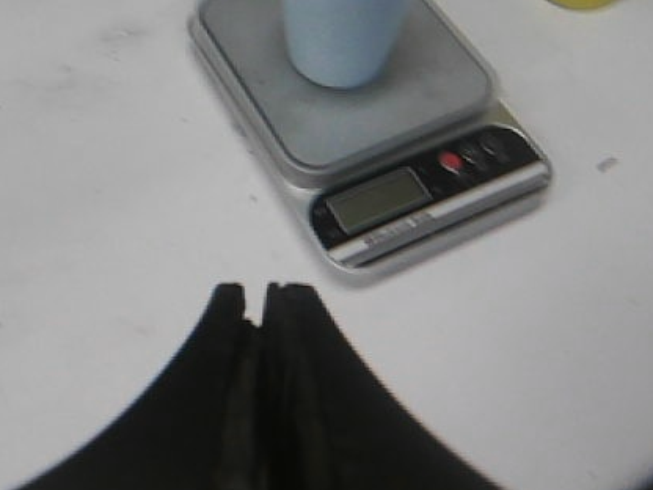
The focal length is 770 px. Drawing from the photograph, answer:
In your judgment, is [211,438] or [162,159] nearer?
[211,438]

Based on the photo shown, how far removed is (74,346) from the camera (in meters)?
0.379

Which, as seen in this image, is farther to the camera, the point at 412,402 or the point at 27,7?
the point at 27,7

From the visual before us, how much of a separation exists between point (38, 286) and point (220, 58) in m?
0.160

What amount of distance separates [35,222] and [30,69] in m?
0.111

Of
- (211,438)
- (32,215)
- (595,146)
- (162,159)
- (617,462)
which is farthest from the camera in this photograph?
(595,146)

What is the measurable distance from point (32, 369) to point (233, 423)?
320mm

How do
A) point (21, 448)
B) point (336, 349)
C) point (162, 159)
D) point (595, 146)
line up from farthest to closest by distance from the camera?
point (595, 146) → point (162, 159) → point (21, 448) → point (336, 349)

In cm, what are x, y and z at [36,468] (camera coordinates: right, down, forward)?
(-12.9, 9.9, 35.0)

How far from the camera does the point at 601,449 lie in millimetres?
387

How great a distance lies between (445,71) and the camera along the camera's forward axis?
44.7 centimetres

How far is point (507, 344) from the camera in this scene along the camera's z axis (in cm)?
40.7

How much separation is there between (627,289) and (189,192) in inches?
9.57

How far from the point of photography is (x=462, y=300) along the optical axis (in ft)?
1.365

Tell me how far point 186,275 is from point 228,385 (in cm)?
32.1

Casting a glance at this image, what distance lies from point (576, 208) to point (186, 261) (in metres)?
0.224

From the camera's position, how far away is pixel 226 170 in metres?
0.439

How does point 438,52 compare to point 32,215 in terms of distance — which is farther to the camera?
point 438,52

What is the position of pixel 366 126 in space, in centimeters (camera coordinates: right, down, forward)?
(2.2, -6.5, 42.0)

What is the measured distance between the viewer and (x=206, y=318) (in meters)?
0.111

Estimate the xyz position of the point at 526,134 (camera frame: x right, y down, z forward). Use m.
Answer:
(0.115, -0.064, 0.450)

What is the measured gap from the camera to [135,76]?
18.33 inches

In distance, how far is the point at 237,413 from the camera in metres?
0.085
